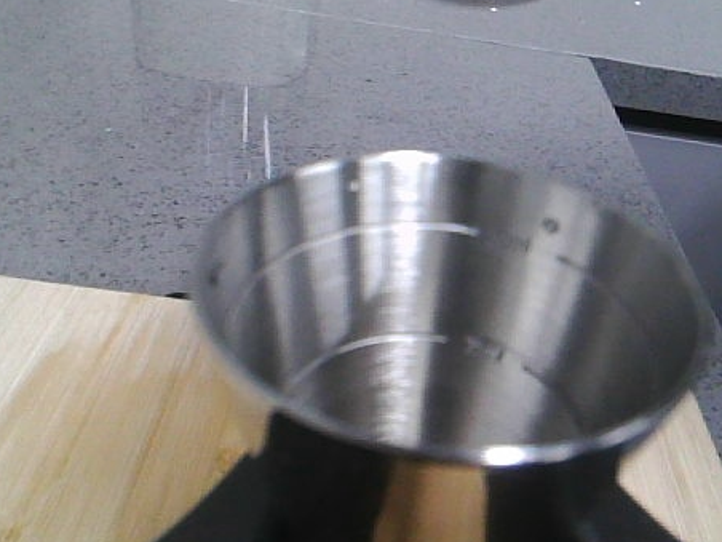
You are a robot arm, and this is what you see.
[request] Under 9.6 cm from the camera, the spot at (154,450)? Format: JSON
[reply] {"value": false}
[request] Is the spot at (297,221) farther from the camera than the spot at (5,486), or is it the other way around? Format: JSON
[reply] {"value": "spot at (5,486)"}
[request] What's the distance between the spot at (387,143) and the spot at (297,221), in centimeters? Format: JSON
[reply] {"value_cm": 38}
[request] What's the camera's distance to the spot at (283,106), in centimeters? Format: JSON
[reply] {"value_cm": 48}
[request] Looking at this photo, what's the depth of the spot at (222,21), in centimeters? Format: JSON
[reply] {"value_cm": 59}
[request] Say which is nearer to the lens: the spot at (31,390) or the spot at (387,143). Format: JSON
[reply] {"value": "spot at (31,390)"}
